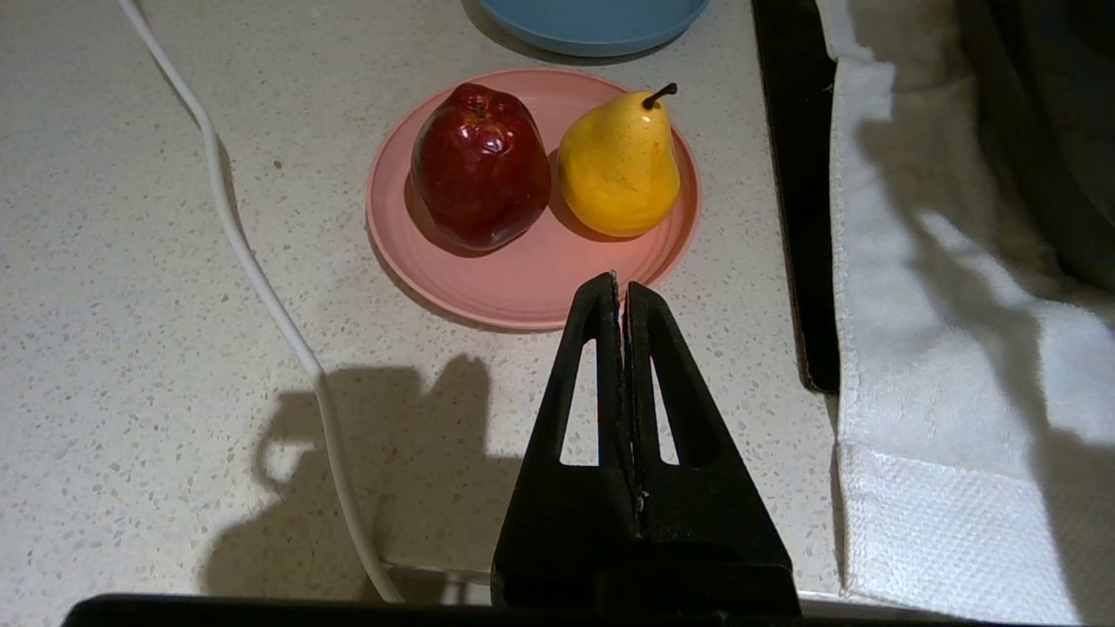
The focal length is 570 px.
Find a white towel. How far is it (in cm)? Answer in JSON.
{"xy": [977, 429], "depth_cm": 29.2}
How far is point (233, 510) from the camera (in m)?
0.266
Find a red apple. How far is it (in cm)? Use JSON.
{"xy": [477, 158], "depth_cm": 27.2}
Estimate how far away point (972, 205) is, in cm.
36.1
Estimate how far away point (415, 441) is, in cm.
28.5
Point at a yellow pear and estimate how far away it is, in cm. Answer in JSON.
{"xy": [617, 164], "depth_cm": 29.2}
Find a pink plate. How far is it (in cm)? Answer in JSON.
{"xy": [509, 288], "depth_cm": 32.4}
